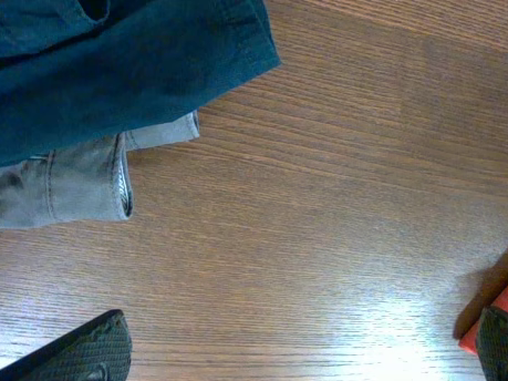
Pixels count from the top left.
Of the two candidates, the fabric near 68,186 and the cloth near 170,51, the one nearest the TCP is the cloth.
